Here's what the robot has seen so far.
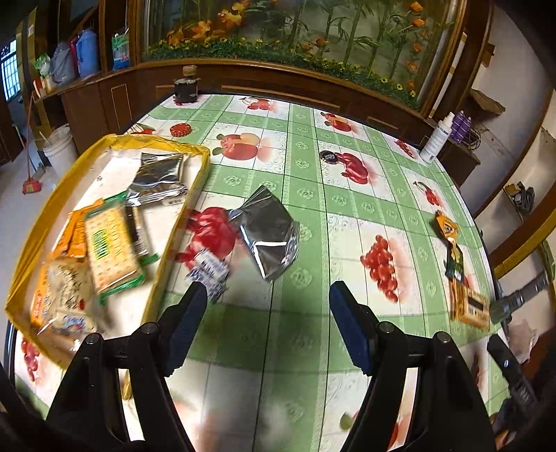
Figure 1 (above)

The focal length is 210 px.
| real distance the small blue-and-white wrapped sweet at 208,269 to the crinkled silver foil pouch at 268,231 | 0.07 metres |
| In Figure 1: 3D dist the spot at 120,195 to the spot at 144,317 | 0.16 metres |
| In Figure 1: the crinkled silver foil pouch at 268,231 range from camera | 0.22 metres |
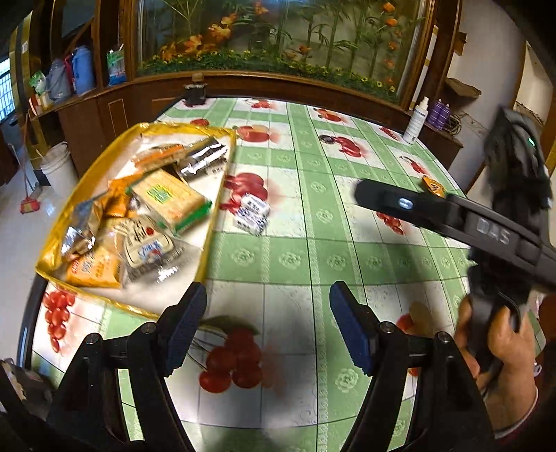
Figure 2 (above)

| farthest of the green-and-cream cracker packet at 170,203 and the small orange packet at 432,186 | the small orange packet |
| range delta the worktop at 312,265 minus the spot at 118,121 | -0.79 metres |
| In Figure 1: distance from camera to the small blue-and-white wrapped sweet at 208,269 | 0.19 metres |
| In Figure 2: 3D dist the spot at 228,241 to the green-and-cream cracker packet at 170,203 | 0.07 metres |
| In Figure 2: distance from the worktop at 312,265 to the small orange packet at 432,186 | 0.36 metres |
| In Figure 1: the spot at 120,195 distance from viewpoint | 0.22 metres |
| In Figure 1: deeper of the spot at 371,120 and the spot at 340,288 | the spot at 371,120 |
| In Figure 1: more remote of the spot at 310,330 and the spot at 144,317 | the spot at 310,330 |
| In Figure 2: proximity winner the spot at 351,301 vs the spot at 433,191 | the spot at 351,301 |
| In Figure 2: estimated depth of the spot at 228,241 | 0.23 metres |
